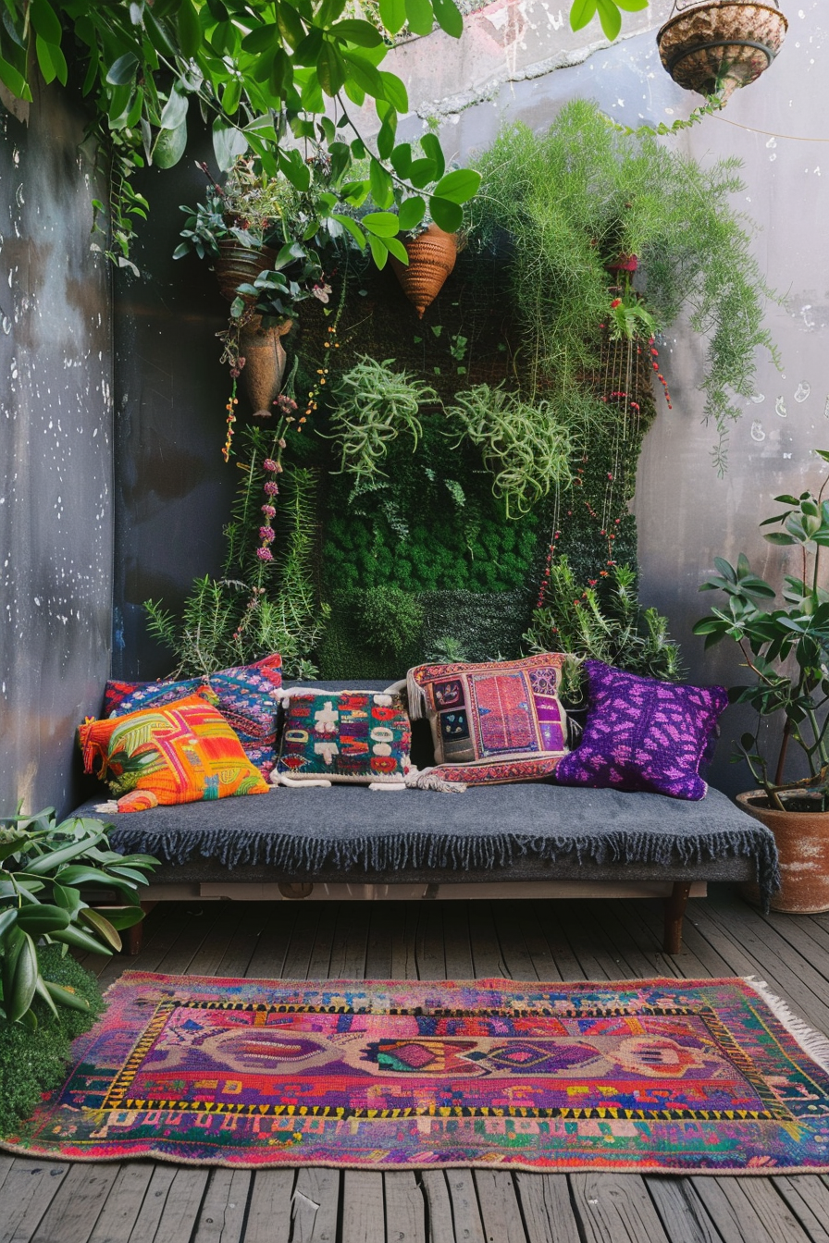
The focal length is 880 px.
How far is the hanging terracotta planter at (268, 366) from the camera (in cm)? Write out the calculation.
Edges: (269, 328), (255, 416)
Real size ≈ 30.6 cm
Apparent size = √((269 - 255)² + (416 - 328)²) = 89 px
Depth = focal length · real size / apparent size = 880 · 30.6 / 89 = 302.6 cm
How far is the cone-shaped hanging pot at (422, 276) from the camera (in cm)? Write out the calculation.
Edges: (455, 234), (410, 301)
Real size ≈ 26.9 cm
Apparent size = √((455 - 410)² + (301 - 234)²) = 81 px
Depth = focal length · real size / apparent size = 880 · 26.9 / 81 = 292.2 cm
